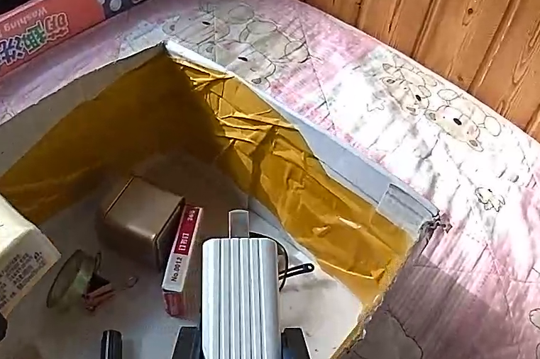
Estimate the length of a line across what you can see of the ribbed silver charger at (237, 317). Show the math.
True span ≈ 2.1 cm
Endpoints: (200, 318), (278, 316)
Span in pixels = √((278 − 200)² + (318 − 316)²) = 78 px
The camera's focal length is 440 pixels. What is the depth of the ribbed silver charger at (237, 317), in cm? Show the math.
Distance from the camera = focal length × true span ÷ span in pixels = 440 × 2.1 ÷ 78 = 11.8 cm
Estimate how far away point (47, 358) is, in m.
0.271
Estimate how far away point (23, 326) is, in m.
0.282
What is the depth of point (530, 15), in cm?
36.5
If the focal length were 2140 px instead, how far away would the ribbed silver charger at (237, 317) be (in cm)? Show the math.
Distance from the camera = focal length × true span ÷ span in pixels = 2140 × 2.1 ÷ 78 = 57.6 cm
